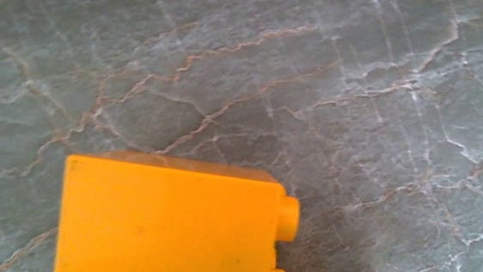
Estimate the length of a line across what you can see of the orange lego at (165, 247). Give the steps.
Actual span ~ 3.9 cm
Edges: (59, 236), (275, 260)
Span in the image = sqrt((275 - 59)**2 + (260 - 236)**2) = 217 px
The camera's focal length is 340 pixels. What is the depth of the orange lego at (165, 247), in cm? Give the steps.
Depth = focal length * actual span / span in the image = 340 * 3.9 / 217 = 6.1 cm
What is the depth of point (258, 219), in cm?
6.4
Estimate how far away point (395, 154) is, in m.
0.098
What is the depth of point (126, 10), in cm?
8.6
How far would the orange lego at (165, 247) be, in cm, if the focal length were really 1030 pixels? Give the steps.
Depth = focal length * actual span / span in the image = 1030 * 3.9 / 217 = 18.5 cm
